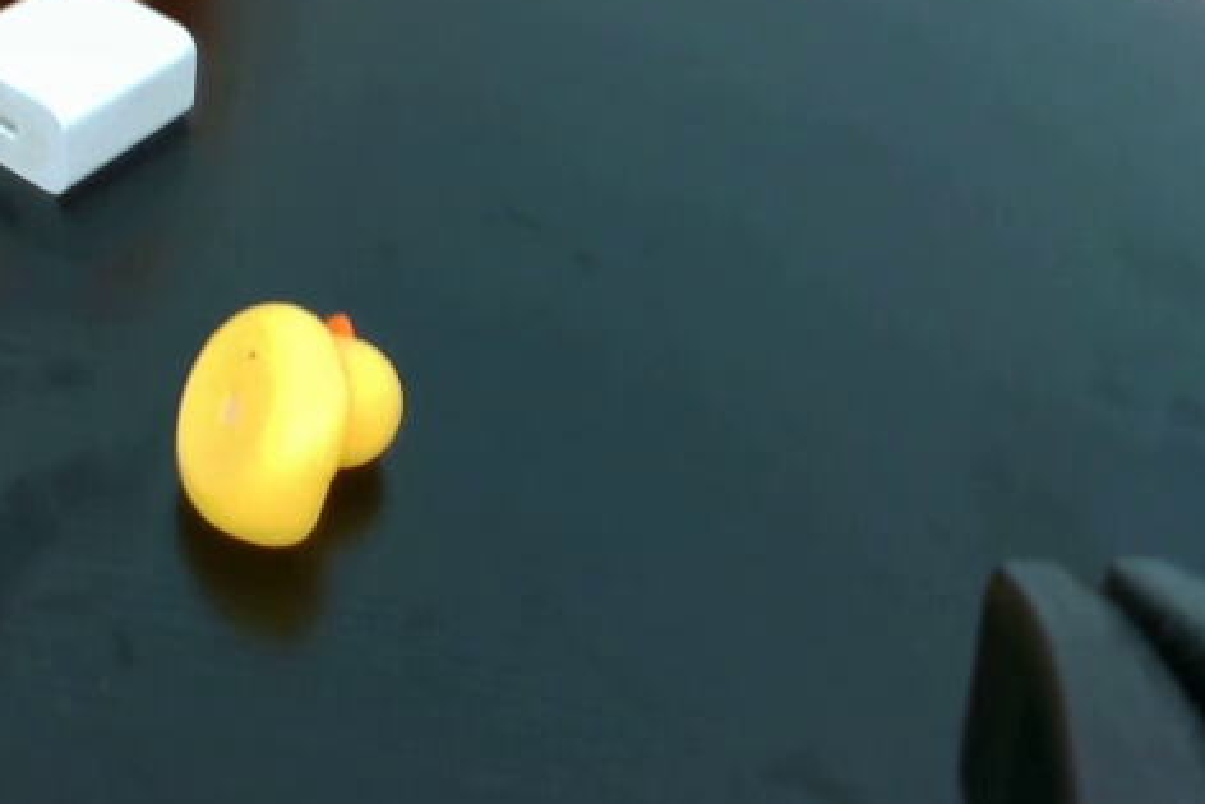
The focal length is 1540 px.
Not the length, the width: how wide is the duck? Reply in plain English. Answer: The duck measures 5.3 cm across.
